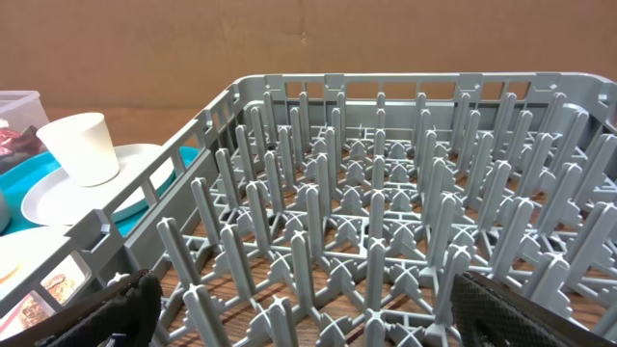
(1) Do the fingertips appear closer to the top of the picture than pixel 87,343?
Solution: Yes.
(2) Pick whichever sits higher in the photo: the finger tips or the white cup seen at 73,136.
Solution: The white cup seen at 73,136.
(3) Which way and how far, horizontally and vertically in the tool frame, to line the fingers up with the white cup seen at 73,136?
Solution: 29.2 centimetres left, 4.9 centimetres down.
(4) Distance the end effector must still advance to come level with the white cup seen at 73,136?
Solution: 29.7 centimetres.
